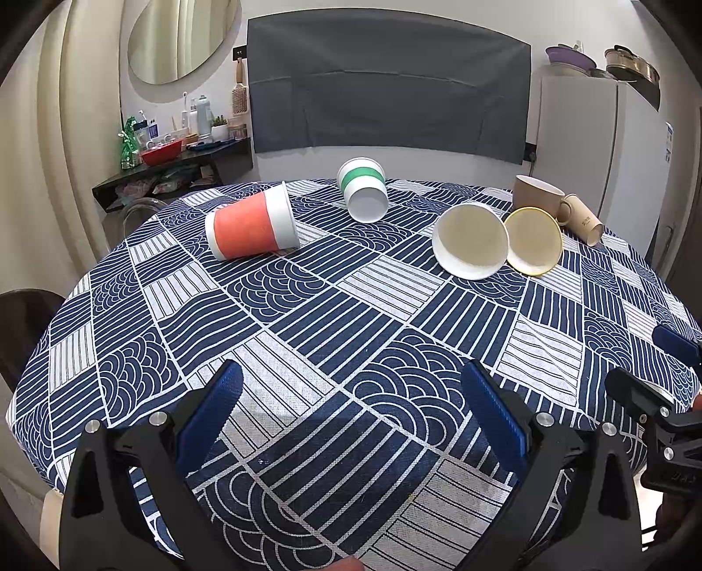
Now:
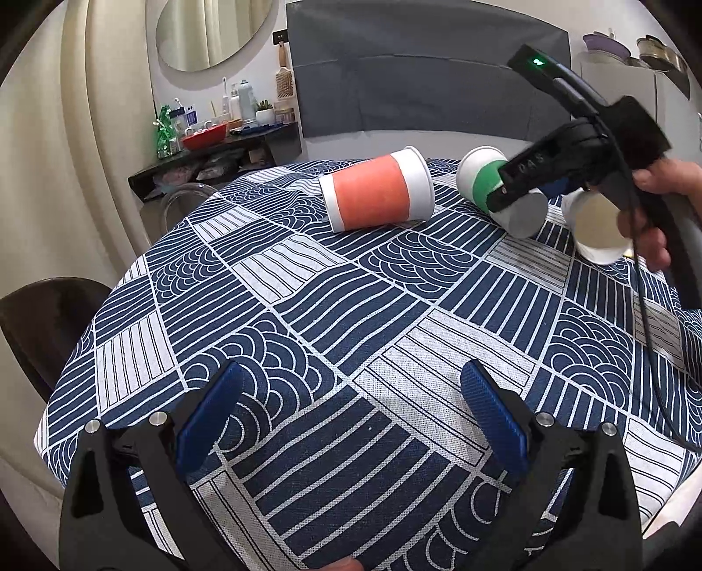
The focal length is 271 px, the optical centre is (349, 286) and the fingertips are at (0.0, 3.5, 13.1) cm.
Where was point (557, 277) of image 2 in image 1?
[411, 302]
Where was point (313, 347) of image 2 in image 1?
[173, 354]
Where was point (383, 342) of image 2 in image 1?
[214, 354]
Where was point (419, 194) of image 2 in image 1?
[282, 228]
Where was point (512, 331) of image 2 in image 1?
[323, 355]
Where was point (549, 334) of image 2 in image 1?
[367, 361]
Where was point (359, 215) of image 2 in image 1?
[234, 247]
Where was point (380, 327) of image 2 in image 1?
[216, 343]
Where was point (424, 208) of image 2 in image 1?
[289, 239]
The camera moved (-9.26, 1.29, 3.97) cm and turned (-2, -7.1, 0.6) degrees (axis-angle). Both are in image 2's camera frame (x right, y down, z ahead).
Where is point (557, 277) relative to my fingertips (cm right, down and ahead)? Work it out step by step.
In image 1: (411, 302)
Lens distortion: too large to triangulate
Depth by eye ≈ 17.5 cm
Right of the camera ≈ 17.1 cm
Down from the camera ≈ -0.8 cm
From the fingertips = (right, down, depth) − fingertips = (17.1, -0.8, 17.5) − (0.0, 3.5, 13.1) = (17.1, -4.3, 4.4) cm
Between the fingers? no
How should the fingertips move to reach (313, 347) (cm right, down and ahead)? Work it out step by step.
In image 1: (173, 354)
Lens distortion: too large to triangulate
Depth by eye ≈ 14.7 cm
Right of the camera = (x − centre x) × depth ÷ focal length = (313 − 349) × 14.7 ÷ 271 = -2.0 cm
Down from the camera = (y − centre y) × depth ÷ focal length = (347 − 286) × 14.7 ÷ 271 = 3.3 cm
From the fingertips = (right, down, depth) − fingertips = (-2.0, 3.3, 14.7) − (0.0, 3.5, 13.1) = (-2.0, -0.2, 1.6) cm
Between the fingers? no
